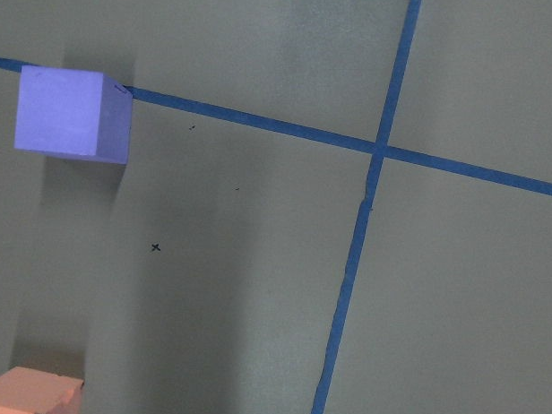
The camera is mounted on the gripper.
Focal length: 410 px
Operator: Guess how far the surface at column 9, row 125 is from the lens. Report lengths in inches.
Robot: 13.9
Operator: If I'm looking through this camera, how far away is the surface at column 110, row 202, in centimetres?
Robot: 35.2
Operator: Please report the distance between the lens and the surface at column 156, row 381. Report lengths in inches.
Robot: 13.9
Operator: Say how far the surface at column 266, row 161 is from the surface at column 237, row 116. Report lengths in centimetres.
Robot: 4.5
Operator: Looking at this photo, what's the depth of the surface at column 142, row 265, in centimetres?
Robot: 35.3
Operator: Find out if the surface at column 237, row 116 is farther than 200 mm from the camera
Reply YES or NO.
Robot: YES
